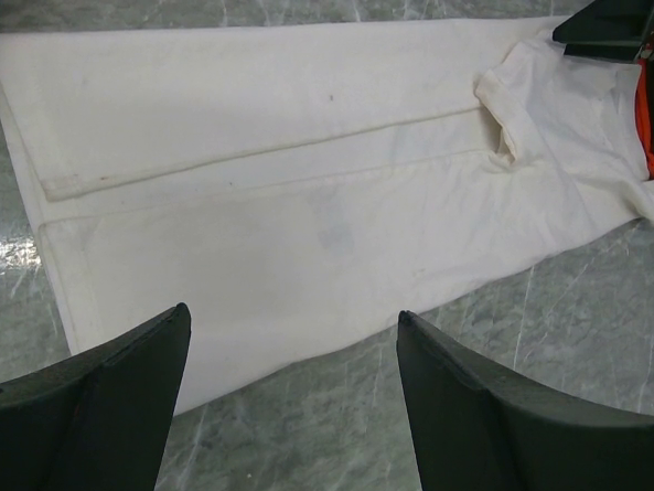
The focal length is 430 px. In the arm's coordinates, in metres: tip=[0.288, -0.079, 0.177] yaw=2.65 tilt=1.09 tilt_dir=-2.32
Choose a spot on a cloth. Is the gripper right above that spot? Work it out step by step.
Cloth: at (307, 182)
Spot straight below the gripper: (198, 323)
Gap right in the picture ≈ 0.078 m
Gap up in the picture ≈ 0.111 m
Picture right, in the arm's axes = (cos(yaw), sin(yaw)) = (cos(2.65), sin(2.65)) = (-0.882, 0.472)
Picture up, in the arm's axes = (-sin(yaw), cos(yaw)) = (-0.472, -0.882)
Move = gap right × picture right + gap up × picture up = 0.078 × (-0.882, 0.472) + 0.111 × (-0.472, -0.882) = (-0.121, -0.061) m
Target = tip + move = (0.288, -0.079) + (-0.121, -0.061) = (0.167, -0.140) m
Length of the move = √((-0.121)² + (-0.061)²) = 0.136 m
Lined up (within 0.02 m)? 0.136 ≥ 0.02, so no
